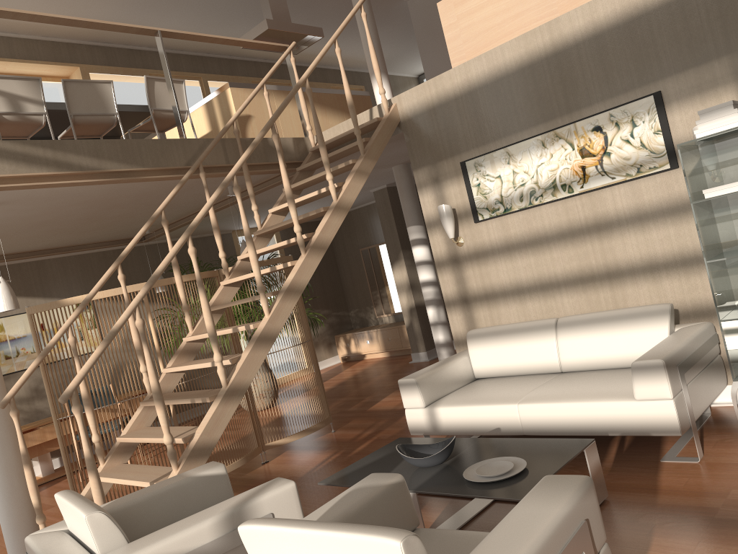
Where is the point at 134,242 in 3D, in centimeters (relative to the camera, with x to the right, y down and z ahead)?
(-164, -24, 447)

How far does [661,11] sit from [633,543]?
306cm

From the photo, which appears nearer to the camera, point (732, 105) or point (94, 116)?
point (732, 105)

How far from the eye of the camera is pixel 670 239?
4.06 m

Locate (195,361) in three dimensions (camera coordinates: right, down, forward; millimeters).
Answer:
(-1185, 579, 4371)

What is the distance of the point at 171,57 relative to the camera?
30.2ft

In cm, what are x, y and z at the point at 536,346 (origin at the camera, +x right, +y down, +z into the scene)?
(112, 47, 428)

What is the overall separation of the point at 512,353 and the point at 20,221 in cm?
433

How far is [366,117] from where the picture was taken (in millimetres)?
5568

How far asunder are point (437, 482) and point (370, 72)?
5.21 metres

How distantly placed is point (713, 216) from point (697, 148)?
0.39 m

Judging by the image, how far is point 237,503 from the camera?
248 cm

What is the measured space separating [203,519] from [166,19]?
748 cm

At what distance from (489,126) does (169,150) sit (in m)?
2.46

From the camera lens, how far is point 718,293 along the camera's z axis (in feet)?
11.2

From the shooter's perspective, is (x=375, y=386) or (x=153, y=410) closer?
(x=153, y=410)

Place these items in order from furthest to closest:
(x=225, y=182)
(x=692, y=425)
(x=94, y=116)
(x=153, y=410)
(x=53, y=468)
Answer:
(x=53, y=468)
(x=94, y=116)
(x=153, y=410)
(x=225, y=182)
(x=692, y=425)

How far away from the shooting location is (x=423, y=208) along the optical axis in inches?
209

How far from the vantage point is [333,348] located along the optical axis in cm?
1049

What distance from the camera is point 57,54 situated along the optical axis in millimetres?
8009

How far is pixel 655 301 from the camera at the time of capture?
4.19m

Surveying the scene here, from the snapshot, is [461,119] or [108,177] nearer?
[108,177]

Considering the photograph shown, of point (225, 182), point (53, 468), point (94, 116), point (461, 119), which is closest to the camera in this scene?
point (225, 182)
